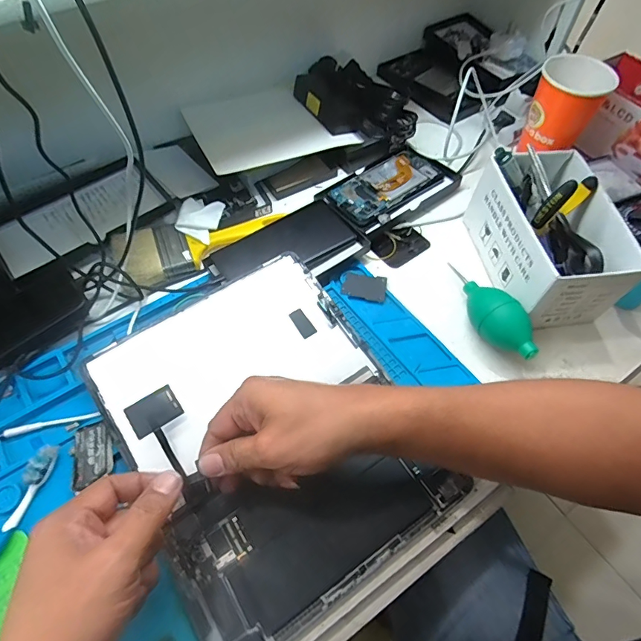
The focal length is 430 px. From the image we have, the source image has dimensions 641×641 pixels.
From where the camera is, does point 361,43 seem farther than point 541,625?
Yes

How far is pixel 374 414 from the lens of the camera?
285 millimetres

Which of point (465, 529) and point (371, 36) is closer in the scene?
point (465, 529)

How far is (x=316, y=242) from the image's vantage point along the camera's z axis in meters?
0.509

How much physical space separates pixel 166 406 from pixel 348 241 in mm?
279

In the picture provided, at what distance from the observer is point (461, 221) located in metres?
0.557

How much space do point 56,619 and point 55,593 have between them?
13 mm

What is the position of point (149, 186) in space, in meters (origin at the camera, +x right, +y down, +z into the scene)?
(-0.218, -0.171, 0.541)

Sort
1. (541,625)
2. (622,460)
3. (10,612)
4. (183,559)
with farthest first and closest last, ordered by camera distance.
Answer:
(541,625), (183,559), (622,460), (10,612)

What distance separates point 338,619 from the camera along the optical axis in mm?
329

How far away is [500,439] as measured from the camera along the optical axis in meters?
0.287

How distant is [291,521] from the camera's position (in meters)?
0.353

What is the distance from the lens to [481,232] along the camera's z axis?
510mm

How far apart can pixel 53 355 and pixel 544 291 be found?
0.485 m

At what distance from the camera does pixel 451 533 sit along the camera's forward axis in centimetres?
37.8

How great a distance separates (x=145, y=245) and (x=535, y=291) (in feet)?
1.398

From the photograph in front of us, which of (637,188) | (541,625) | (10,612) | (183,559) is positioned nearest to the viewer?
(10,612)

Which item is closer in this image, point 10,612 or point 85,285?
point 10,612

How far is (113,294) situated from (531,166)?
1.589 ft

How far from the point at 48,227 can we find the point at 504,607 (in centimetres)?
66.3

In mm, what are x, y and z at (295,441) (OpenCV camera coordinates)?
(-16, 79, 280)

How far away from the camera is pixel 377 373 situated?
42.2 cm

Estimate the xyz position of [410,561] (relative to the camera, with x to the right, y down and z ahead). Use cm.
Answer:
(7.7, 20.6, 36.4)
